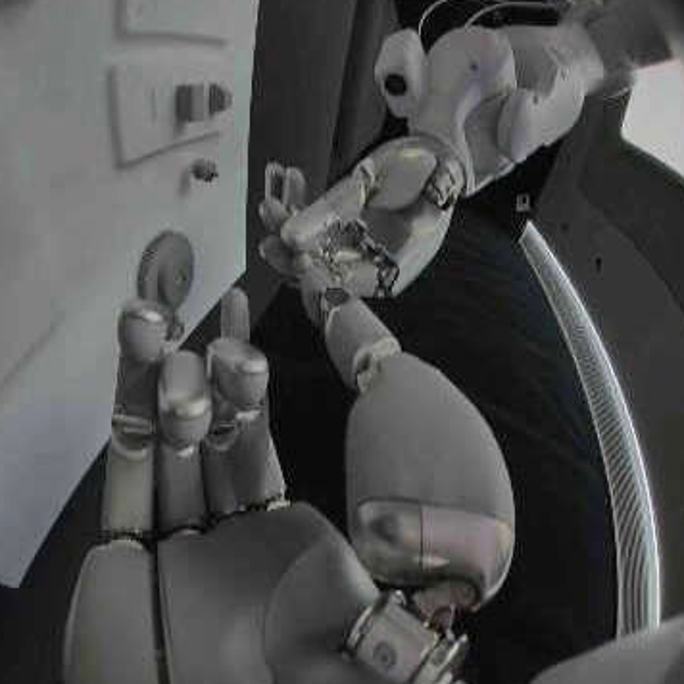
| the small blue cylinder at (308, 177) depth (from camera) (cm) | No small blue cylinder visible. |
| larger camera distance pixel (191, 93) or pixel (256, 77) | pixel (256, 77) |
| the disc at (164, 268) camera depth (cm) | 17 |
